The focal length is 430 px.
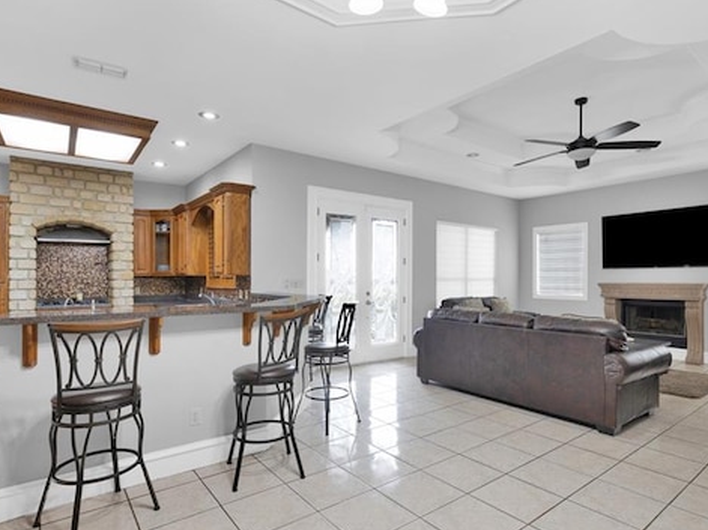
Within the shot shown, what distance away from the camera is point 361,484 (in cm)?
261

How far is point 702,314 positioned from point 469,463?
17.4 ft

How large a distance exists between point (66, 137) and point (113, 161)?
1108 millimetres

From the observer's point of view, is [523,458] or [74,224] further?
[74,224]

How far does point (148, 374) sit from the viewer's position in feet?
9.13

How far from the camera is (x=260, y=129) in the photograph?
4745mm

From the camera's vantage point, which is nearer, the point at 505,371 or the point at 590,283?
the point at 505,371

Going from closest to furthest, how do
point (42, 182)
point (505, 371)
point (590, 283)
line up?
point (505, 371) < point (42, 182) < point (590, 283)

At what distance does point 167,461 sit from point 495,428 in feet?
8.15

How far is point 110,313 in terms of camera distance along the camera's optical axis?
8.04 feet

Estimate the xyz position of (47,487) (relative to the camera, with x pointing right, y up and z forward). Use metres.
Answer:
(-1.55, -1.13, 2.23)

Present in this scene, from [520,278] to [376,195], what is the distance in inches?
156

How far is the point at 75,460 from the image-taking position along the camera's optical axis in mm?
2180

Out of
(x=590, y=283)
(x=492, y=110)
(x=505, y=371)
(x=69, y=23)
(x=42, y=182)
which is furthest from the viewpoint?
(x=590, y=283)

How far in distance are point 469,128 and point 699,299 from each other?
4.17 meters

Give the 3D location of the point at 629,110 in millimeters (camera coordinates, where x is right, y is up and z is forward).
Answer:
(3096, 1735, 4752)

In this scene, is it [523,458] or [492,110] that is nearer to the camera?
[523,458]

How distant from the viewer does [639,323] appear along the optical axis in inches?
267

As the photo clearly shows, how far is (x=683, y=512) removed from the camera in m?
2.20

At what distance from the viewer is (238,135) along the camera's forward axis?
195 inches

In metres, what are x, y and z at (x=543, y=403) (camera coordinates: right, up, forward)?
(1.70, -1.24, 3.75)

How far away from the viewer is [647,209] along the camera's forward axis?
264 inches

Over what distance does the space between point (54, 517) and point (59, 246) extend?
5.16m
